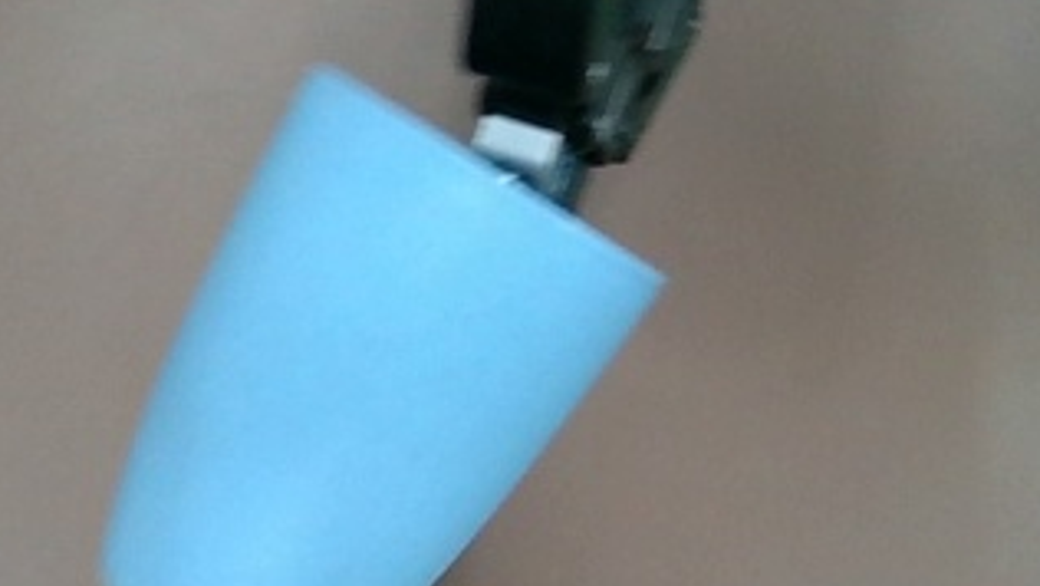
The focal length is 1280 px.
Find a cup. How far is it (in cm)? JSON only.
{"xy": [403, 320], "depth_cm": 25.5}
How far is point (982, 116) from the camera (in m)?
0.746
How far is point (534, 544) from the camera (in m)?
0.539
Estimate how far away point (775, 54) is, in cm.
71.4
